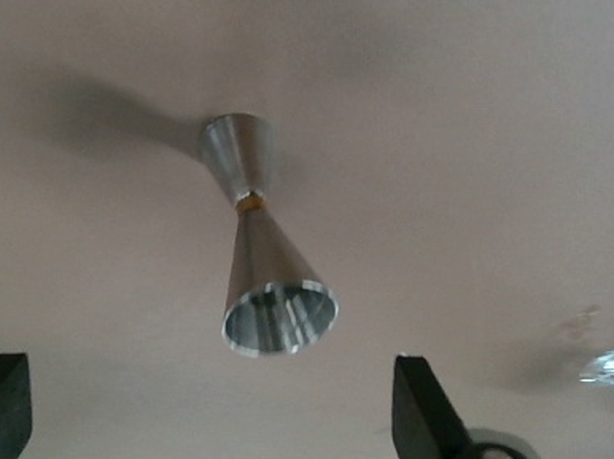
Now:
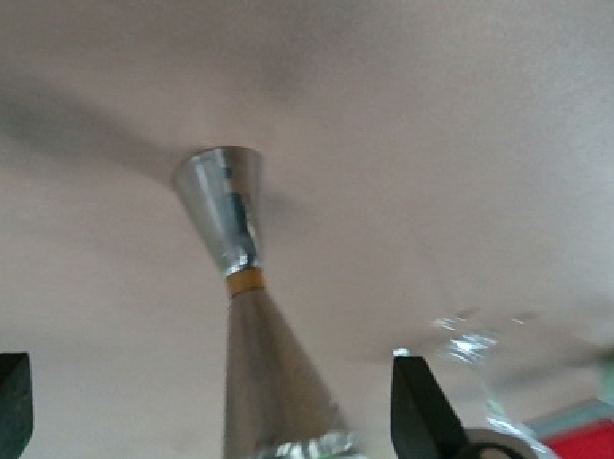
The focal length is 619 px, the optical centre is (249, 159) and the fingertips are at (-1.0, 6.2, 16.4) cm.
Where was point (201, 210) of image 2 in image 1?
[216, 164]
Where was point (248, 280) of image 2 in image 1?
[251, 202]
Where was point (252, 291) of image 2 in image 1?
[253, 210]
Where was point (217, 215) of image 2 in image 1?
[226, 161]
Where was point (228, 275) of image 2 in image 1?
[236, 205]
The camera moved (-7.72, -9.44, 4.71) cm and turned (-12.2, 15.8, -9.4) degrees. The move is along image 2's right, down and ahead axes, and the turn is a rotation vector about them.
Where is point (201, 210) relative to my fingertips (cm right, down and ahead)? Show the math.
In image 1: (216, 164)
Lens distortion: small
Without the rotation = (216, 164) rotated by (12.2, -15.8, 9.4) degrees = (46, 6)
Disparity in y = 6 - 210 = -204 px
Pixels from centre = 6 - 159 = -153 px
Depth = (focal length * move down - pixels from centre * move ahead) / disparity = (619 * (-9.44) - (-153) * 4.71) / (-204) = (-5843.36 - (-720.63)) / (-204) = -5122.73 / (-204) = 25.1 cm
Right of the camera = (x - centre x) * depth / focal length = (201 - 249) * 25.1 / 619 = -1.9 cm
Down from the camera = (y - centre y) * depth / focal length = (210 - 159) * 25.1 / 619 = 2.1 cm
From the fingertips = (right, down, depth) - fingertips = (-1.9, 2.1, 25.1) - (-1.0, 6.2, 16.4) = (-0.9, -4.1, 8.7) cm
Between the fingers? no
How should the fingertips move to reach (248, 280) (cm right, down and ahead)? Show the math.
In image 1: (251, 202)
Lens distortion: small
Without the rotation = (251, 202) rotated by (12.2, -15.8, 9.4) degrees = (79, 53)
Disparity in y = 53 - 280 = -227 px
Pixels from centre = 53 - 159 = -106 px
Depth = (focal length * move down - pixels from centre * move ahead) / disparity = (619 * (-9.44) - (-106) * 4.71) / (-227) = (-5843.36 - (-499.26)) / (-227) = -5344.1 / (-227) = 23.5 cm
Right of the camera = (x - centre x) * depth / focal length = (248 - 249) * 23.5 / 619 = 0.0 cm
Down from the camera = (y - centre y) * depth / focal length = (280 - 159) * 23.5 / 619 = 4.6 cm
From the fingertips = (right, down, depth) - fingertips = (0.0, 4.6, 23.5) - (-1.0, 6.2, 16.4) = (1.0, -1.6, 7.1) cm
Between the fingers? no
